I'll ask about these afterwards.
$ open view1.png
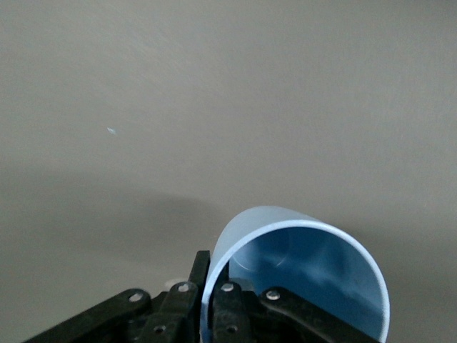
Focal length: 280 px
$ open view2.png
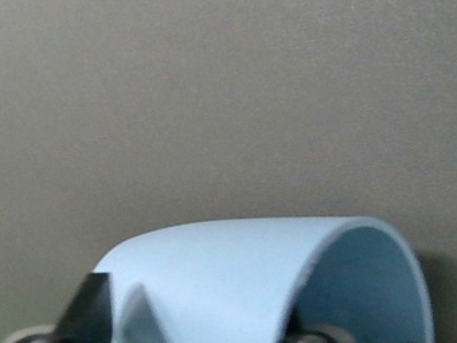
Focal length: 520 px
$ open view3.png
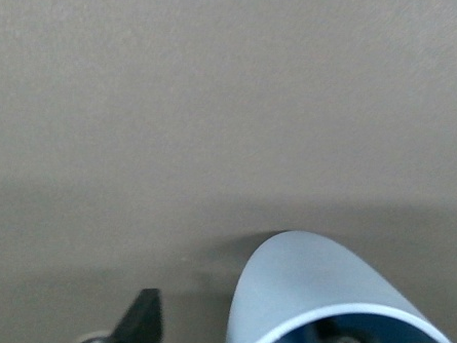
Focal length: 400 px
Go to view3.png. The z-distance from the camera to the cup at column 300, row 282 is 13.9 centimeters.
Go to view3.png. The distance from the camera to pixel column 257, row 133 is 20.2 centimeters.
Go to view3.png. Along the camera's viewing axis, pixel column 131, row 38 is 19.5 centimeters out.
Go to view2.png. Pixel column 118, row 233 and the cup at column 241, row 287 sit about 13.7 centimeters from each other.
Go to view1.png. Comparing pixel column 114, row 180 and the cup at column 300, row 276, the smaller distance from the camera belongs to the cup at column 300, row 276.
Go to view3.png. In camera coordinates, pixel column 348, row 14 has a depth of 19.2 centimeters.
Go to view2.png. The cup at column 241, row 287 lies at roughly 13.4 centimeters from the camera.
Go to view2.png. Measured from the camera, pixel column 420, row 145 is 17.4 centimeters away.
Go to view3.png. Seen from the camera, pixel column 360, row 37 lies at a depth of 19.4 centimeters.
